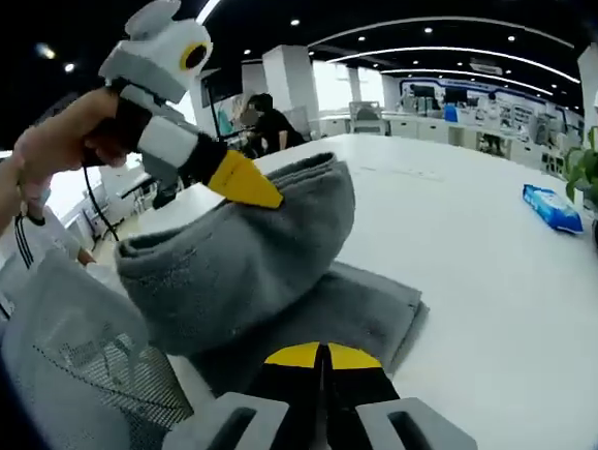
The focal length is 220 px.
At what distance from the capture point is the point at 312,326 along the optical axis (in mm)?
164

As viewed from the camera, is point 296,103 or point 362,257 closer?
point 362,257

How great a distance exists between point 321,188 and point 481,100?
5.945m

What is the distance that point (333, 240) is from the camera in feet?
0.495

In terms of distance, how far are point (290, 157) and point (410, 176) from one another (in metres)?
0.479

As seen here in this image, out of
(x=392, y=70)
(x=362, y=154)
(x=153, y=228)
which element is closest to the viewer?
(x=153, y=228)

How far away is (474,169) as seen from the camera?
0.499 metres

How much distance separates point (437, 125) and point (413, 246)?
2505 millimetres

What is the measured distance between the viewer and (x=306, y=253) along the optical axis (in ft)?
0.488

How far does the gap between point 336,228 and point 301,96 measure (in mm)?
3985

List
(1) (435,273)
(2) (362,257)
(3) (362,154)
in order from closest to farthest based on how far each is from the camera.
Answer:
(1) (435,273)
(2) (362,257)
(3) (362,154)

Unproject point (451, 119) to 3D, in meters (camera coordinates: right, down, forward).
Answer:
(2.022, -1.495, 2.166)

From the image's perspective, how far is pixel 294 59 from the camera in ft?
10.008

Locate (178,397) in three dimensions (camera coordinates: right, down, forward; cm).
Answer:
(-10.8, 14.1, 11.9)

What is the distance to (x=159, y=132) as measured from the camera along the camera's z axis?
0.090 metres

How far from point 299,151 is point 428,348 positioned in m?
0.898

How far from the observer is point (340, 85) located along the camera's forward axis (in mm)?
4333

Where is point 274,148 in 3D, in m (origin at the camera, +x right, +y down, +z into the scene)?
(-0.254, -0.756, 2.054)

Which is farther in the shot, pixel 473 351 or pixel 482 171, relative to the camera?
pixel 482 171

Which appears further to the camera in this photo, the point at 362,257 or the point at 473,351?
the point at 362,257

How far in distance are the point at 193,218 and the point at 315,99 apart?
13.133 ft

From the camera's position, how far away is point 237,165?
11.4cm

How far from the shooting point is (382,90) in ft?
16.012
